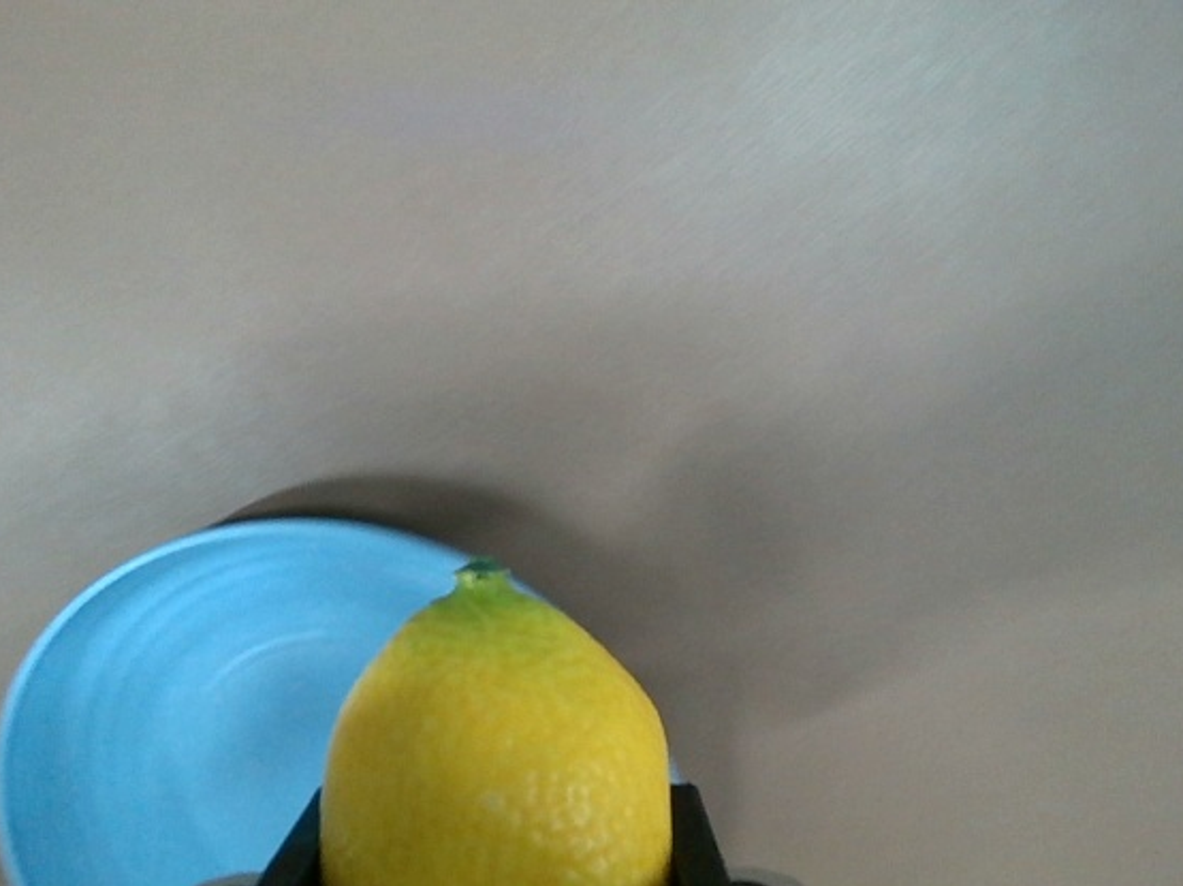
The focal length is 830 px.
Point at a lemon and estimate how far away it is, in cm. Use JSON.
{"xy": [494, 803], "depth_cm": 11.5}
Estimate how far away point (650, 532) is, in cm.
22.7
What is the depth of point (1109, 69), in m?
0.185
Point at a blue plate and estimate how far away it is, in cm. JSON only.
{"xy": [152, 737], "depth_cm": 24.8}
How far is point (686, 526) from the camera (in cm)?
22.5
